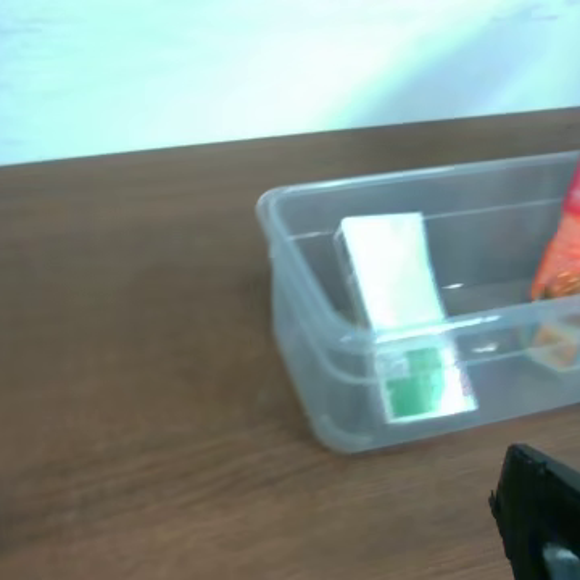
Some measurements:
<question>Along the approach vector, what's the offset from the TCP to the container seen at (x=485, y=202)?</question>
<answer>~27.2 cm</answer>
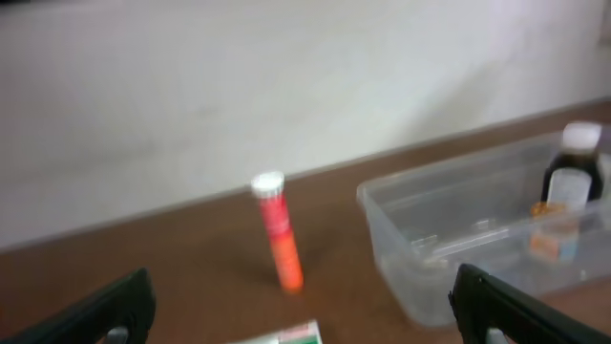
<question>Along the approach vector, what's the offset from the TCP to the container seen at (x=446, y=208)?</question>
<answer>~25.1 cm</answer>
